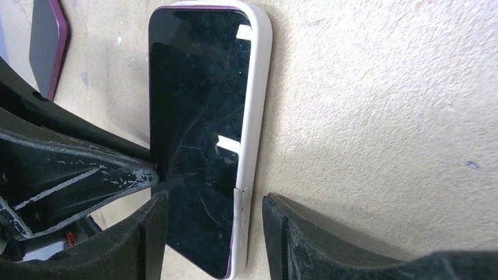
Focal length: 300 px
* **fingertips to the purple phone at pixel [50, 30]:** 26.9 centimeters
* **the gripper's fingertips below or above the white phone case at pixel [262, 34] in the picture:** below
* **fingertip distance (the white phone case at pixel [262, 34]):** 7.8 centimeters
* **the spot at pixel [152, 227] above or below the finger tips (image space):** below
